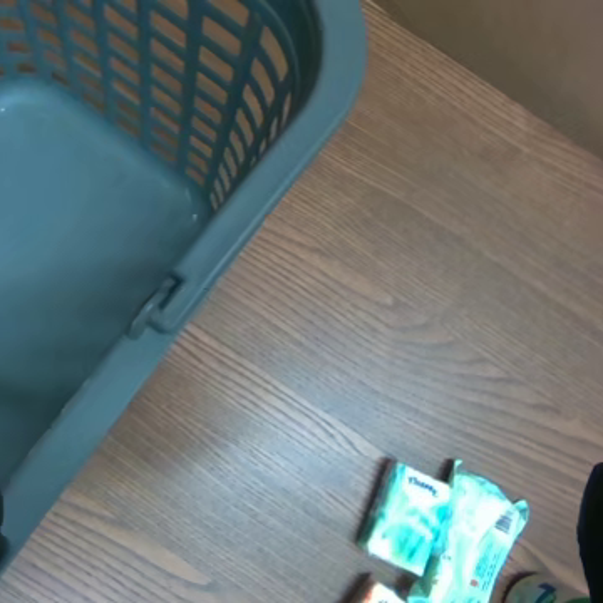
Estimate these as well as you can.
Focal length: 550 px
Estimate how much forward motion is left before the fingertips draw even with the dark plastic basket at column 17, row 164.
Roughly 37.6 cm.
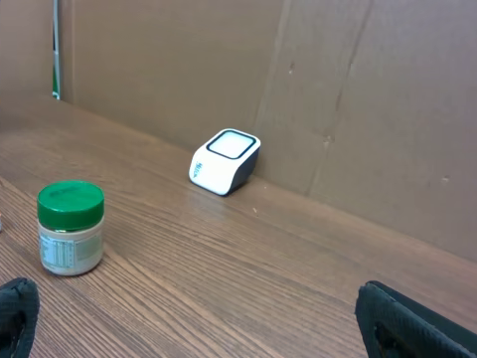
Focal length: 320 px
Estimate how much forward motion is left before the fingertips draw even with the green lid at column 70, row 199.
Roughly 21.8 cm.
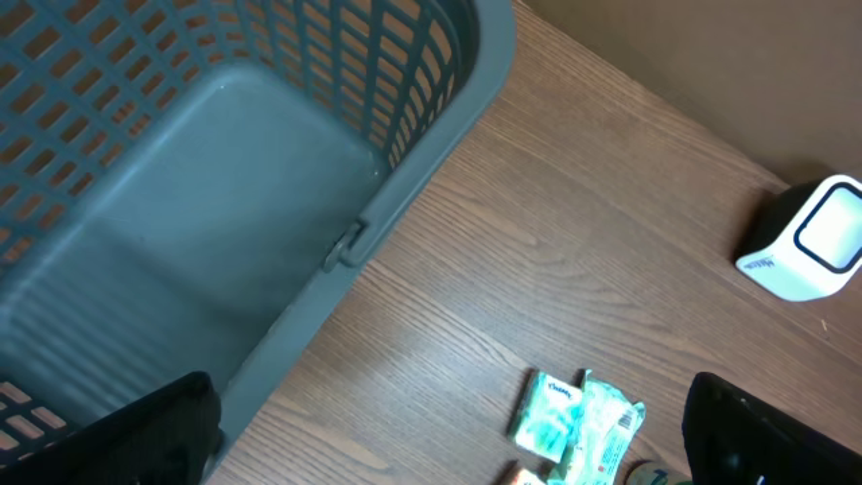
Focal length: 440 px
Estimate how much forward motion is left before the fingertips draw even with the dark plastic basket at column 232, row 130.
Roughly 37.7 cm.
